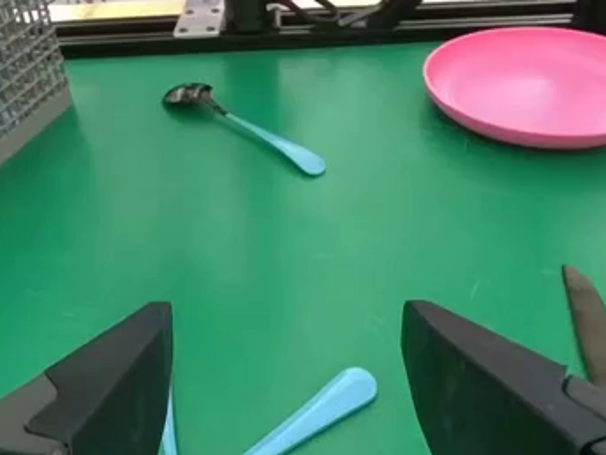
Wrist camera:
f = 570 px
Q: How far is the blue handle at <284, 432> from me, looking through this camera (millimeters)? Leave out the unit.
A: 279
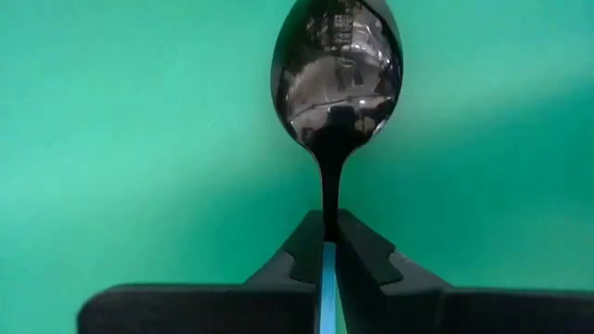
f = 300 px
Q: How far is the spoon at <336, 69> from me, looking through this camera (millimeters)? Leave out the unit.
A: 84
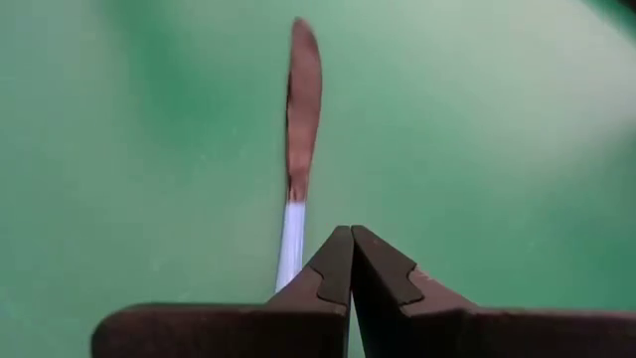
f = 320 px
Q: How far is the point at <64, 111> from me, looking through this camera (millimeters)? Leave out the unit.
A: 160
